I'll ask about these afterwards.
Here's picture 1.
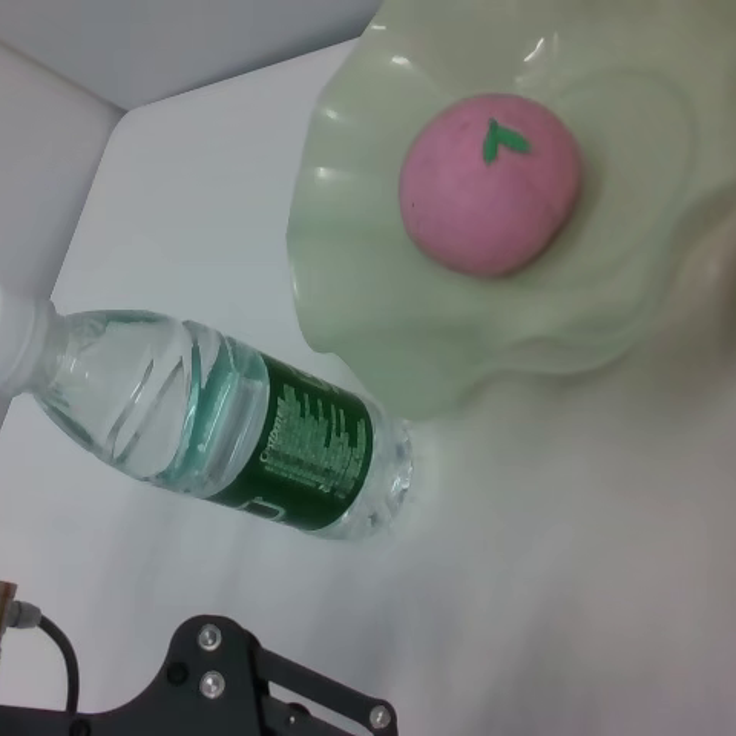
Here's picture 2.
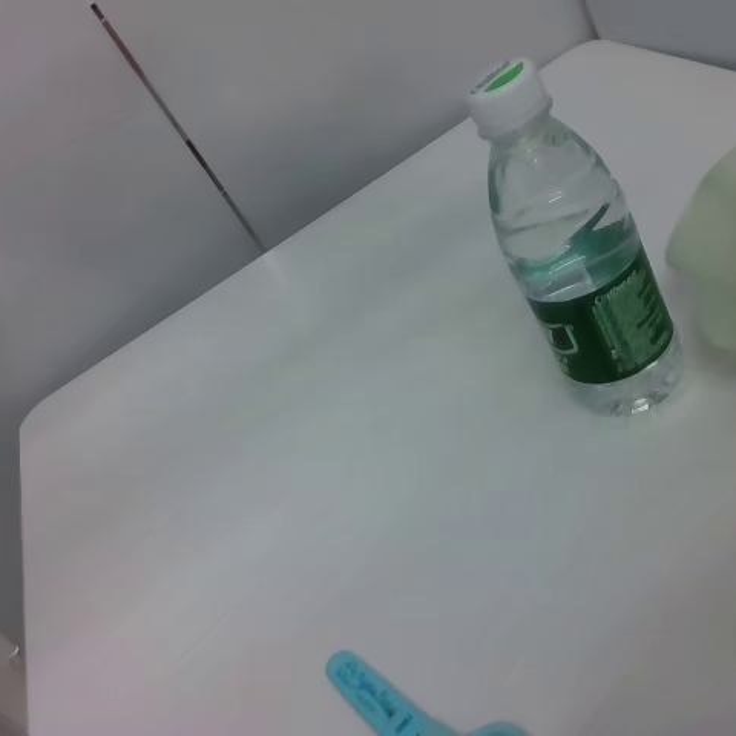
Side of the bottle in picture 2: right.
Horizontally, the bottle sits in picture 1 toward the left.
